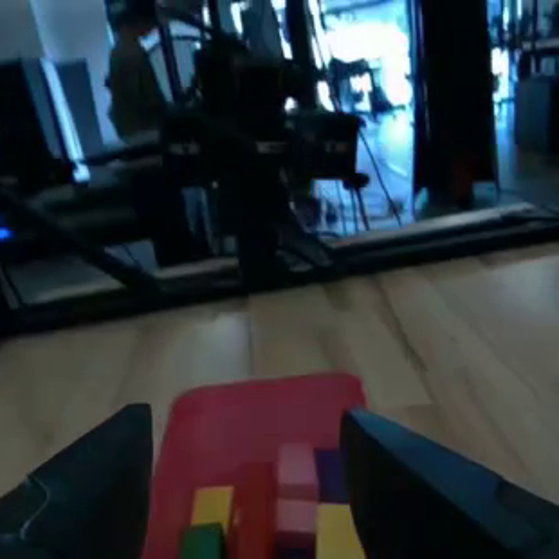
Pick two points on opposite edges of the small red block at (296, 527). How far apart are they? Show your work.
Actual span ≈ 2.6 cm
Edge pixels: (296, 500), (296, 547)
Apparent span = 547 - 500 = 47 px
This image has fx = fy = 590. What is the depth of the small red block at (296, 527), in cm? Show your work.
Distance from the camera = focal length · actual span / apparent span = 590 · 2.6 / 47 = 32.6 cm
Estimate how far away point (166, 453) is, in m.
0.361
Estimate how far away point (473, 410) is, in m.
0.435
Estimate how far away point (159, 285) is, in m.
0.771
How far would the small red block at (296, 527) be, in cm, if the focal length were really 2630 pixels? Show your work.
Distance from the camera = focal length · actual span / apparent span = 2630 · 2.6 / 47 = 145.5 cm
